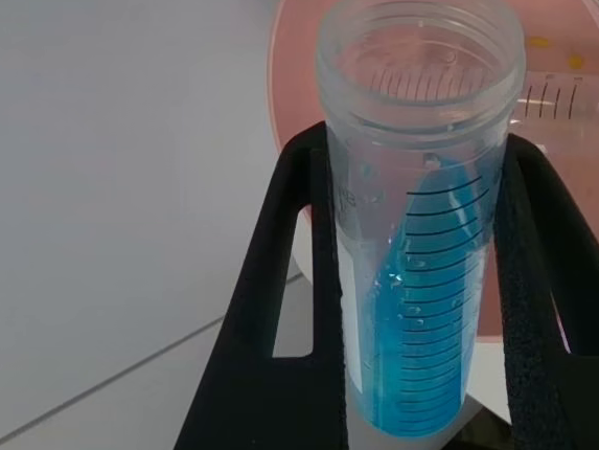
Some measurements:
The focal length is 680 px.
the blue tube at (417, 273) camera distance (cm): 12.1
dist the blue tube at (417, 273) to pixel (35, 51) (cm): 20.2
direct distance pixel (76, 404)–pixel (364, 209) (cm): 29.4
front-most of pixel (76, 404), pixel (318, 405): pixel (318, 405)
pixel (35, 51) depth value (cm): 26.3
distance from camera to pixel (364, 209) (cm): 11.6
